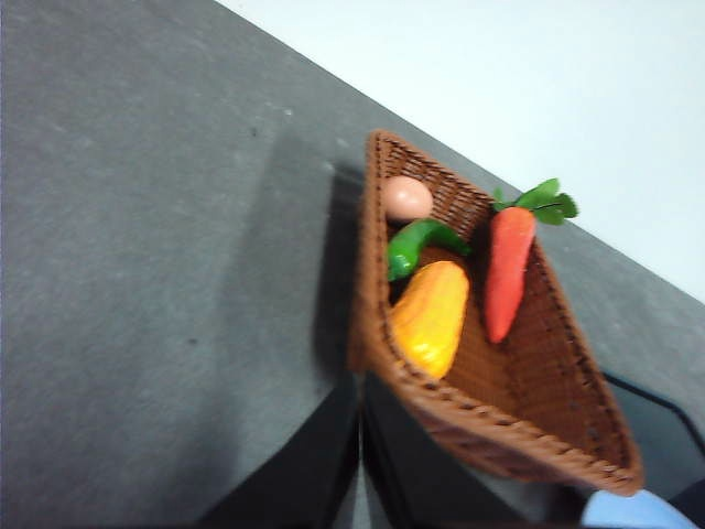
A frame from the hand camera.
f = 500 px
1. Is the corn seen at x=433, y=317 out past 8 in from the camera? Write 1 for yes and 0 for no.
1
2. What's the camera's distance to the brown wicker basket seen at x=502, y=443 (inches)? Leave out the unit.
9.7
3. Estimate depth: the green vegetable seen at x=414, y=244. (Unit: inches) Leave out the unit.
15.1
4. what is distance between the green vegetable seen at x=414, y=244 and the brown wicker basket seen at x=502, y=443
(Unit: inches) Leave out the unit.
6.8
5. Quick one: the red-orange carrot seen at x=507, y=269 nearer the lens than the surface at x=597, y=409? Write 1 for yes and 0 for no.
0
6. Between the surface at x=187, y=482 and the surface at x=88, y=193, which is further from where the shot was taken?
surface at x=88, y=193
